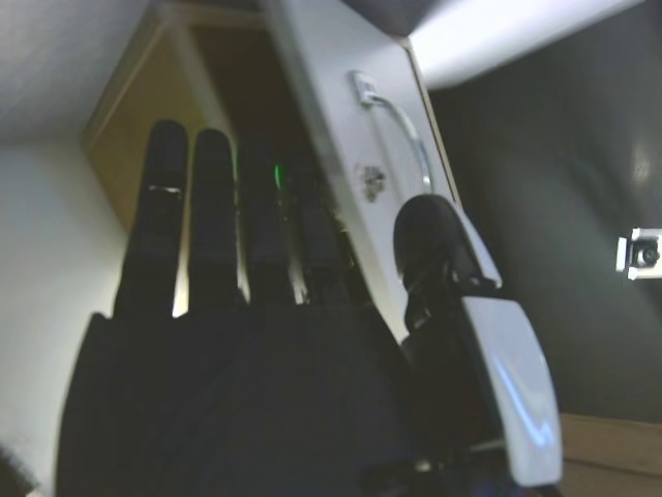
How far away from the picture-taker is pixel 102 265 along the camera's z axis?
296mm

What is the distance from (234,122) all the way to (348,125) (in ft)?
0.23

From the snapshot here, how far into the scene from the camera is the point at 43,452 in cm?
23.3

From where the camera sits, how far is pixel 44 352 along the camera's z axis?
9.75 inches

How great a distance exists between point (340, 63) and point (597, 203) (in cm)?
85.5

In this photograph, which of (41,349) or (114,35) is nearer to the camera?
(114,35)

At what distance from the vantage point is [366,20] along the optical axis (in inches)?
10.40

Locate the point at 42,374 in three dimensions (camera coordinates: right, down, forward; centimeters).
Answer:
(-22.5, 8.3, 24.3)

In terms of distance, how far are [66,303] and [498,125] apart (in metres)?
0.92

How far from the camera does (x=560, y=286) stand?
881 millimetres

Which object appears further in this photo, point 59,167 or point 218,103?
point 59,167

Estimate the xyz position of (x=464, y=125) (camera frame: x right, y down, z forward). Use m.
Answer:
(0.344, -0.368, 0.848)

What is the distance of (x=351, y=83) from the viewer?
0.20 meters

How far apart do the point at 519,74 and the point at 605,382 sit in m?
0.88

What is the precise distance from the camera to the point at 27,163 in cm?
26.1

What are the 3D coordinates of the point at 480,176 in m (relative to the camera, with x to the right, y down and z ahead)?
(0.398, -0.244, 0.881)

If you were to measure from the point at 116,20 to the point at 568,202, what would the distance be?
94.2 centimetres

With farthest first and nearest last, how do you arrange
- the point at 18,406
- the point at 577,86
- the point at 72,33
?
the point at 577,86, the point at 18,406, the point at 72,33

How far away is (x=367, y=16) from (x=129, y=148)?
219mm

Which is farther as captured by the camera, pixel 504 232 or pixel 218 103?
pixel 504 232

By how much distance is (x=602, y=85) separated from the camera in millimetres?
668

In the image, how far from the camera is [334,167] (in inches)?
6.47

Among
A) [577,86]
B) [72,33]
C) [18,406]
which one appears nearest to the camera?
[72,33]
